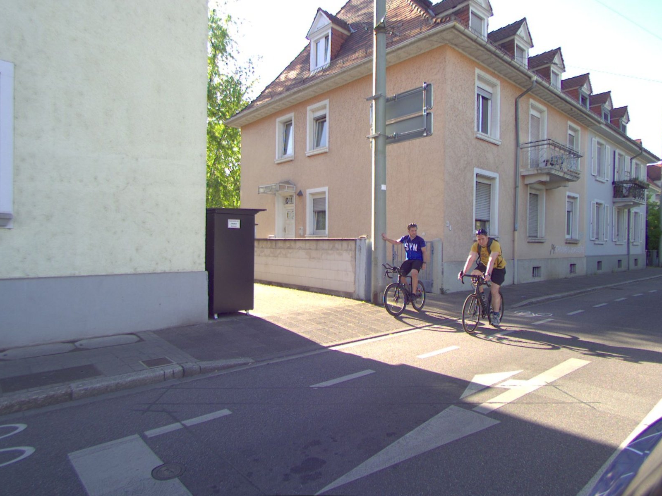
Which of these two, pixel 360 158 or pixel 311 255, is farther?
pixel 360 158

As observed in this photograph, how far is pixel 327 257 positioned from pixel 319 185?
6007mm

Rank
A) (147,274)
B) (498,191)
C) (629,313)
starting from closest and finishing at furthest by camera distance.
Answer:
(147,274), (629,313), (498,191)

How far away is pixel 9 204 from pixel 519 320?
9.01 metres

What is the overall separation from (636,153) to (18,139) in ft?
106

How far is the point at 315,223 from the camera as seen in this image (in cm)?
1695

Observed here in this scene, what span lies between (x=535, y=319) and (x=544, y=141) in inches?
349

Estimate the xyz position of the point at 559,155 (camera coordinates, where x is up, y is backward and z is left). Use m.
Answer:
(3.32, -15.69, -8.41)

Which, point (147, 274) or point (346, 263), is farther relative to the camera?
point (346, 263)

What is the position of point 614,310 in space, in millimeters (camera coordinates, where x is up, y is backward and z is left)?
(-1429, -10250, -6762)

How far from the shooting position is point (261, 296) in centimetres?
998

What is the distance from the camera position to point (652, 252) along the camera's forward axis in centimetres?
3450

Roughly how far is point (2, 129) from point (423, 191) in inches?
414

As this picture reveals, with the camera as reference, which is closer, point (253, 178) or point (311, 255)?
point (311, 255)

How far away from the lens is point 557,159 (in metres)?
15.5

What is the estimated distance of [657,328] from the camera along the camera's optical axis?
7970 millimetres

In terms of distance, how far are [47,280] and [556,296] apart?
42.2 ft

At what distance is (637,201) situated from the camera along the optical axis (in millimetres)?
25699

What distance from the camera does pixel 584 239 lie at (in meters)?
20.7

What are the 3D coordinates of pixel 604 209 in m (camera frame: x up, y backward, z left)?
(2.05, -23.28, -14.85)

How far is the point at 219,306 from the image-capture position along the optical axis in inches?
290

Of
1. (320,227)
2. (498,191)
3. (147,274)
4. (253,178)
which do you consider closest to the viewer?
(147,274)

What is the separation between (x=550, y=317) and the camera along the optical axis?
9040 mm
